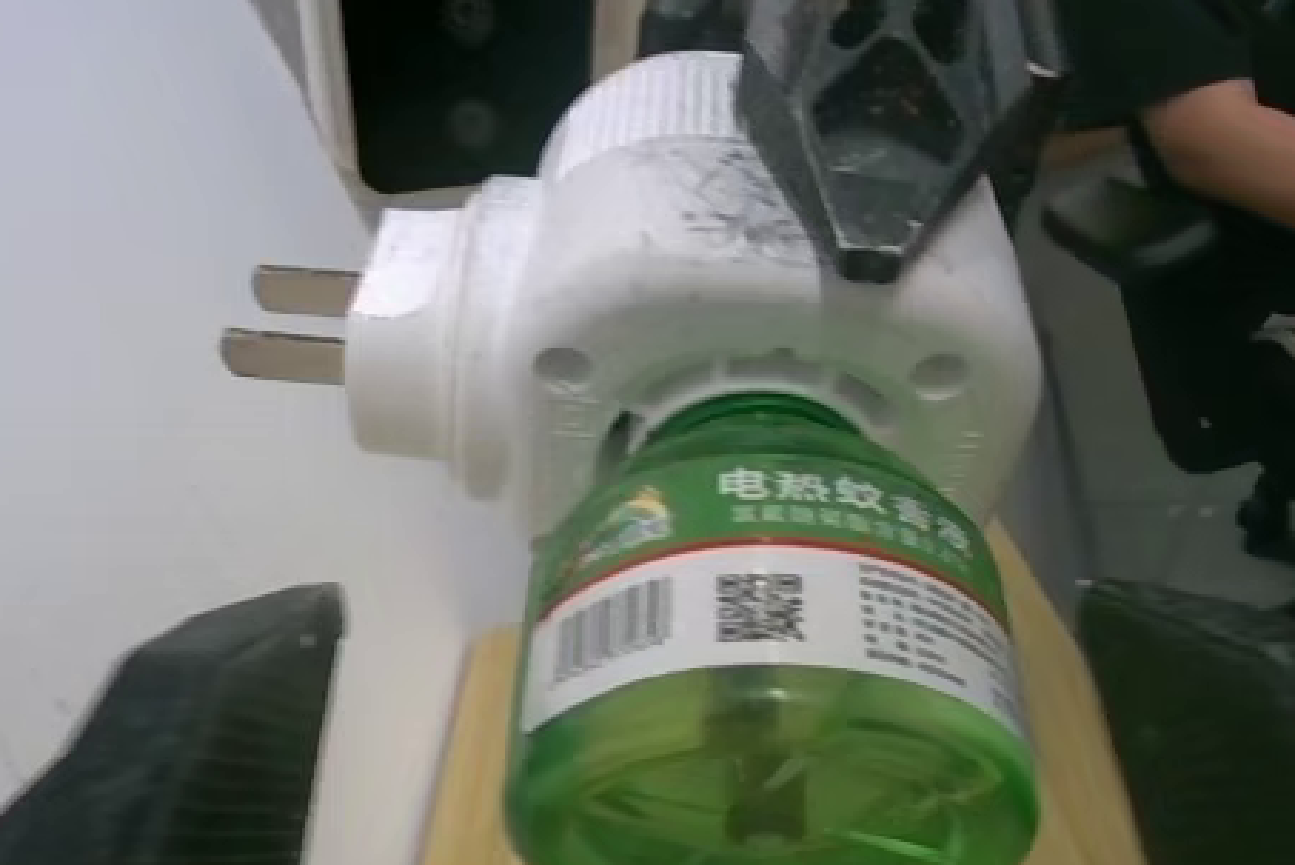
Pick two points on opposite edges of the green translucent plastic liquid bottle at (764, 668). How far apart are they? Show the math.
Physical span ≈ 3.7 cm
Edge pixels: (523, 668), (1011, 668)
Apparent span = 1011 - 523 = 488 px
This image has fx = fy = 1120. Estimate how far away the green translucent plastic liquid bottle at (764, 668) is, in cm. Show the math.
Distance from the camera = focal length × physical span / apparent span = 1120 × 3.7 / 488 = 8.5 cm
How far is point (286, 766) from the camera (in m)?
0.08
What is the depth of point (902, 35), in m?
0.10
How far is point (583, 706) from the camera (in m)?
0.08
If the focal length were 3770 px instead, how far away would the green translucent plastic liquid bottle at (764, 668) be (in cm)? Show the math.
Distance from the camera = focal length × physical span / apparent span = 3770 × 3.7 / 488 = 28.6 cm
